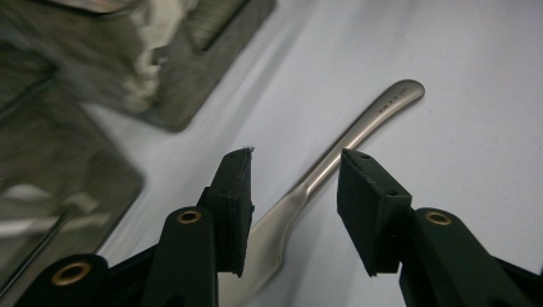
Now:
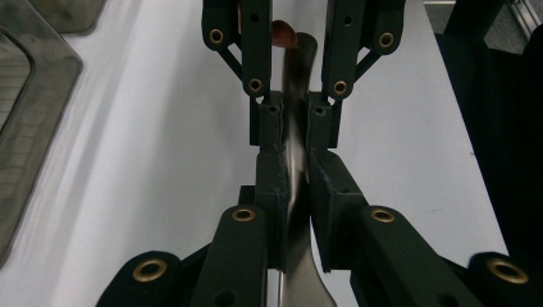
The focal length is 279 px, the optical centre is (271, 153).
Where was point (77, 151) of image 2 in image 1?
[258, 67]
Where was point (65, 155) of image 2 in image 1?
[248, 67]
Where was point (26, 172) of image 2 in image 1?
[221, 66]
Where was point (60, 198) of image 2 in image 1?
[237, 97]
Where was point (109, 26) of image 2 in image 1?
out of view
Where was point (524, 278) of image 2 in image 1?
on the gripper
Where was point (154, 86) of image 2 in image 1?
[336, 37]
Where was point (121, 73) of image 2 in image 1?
[307, 20]
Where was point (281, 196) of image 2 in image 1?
on the gripper
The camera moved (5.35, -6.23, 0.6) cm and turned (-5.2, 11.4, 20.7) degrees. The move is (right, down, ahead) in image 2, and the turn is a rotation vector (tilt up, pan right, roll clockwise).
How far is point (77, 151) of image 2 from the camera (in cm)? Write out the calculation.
In image 1: (258, 67)
Lens distortion: small
With the camera's turn undone = (258, 67) rotated by (5.2, -11.4, -20.7) degrees = (164, 56)
Shift in y = 56 − 151 = -95 px
Pixels from centre = 56 − 153 = -97 px
Depth = (focal length × move down − pixels from centre × move ahead) / shift = (279 × (-6.23) − (-97) × 0.6) / (-95) = (-1738.17 − (-58.2)) / (-95) = -1679.97 / (-95) = 17.7 cm
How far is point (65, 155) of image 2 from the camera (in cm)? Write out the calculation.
In image 1: (248, 67)
Lens distortion: small
With the camera's turn undone = (248, 67) rotated by (5.2, -11.4, -20.7) degrees = (153, 59)
Shift in y = 59 − 155 = -96 px
Pixels from centre = 59 − 153 = -94 px
Depth = (focal length × move down − pixels from centre × move ahead) / shift = (279 × (-6.23) − (-94) × 0.6) / (-96) = (-1738.17 − (-56.4)) / (-96) = -1681.77 / (-96) = 17.5 cm
